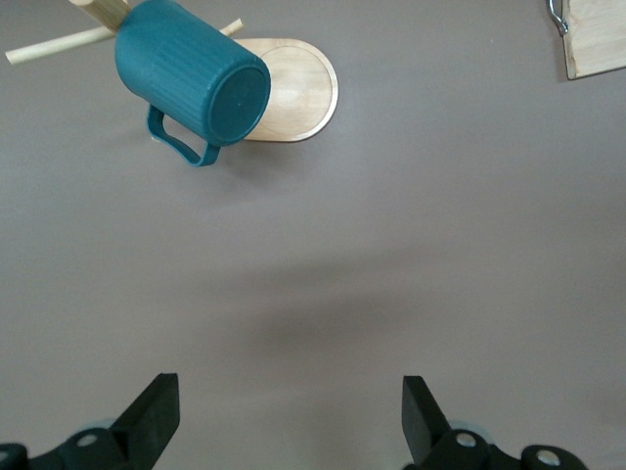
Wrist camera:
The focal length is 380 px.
(1) What's the left/right, up/down, in/out move that gets the jaws onto the cup at (192, 83)?
Solution: Left by 0.078 m; up by 0.162 m; forward by 0.117 m.
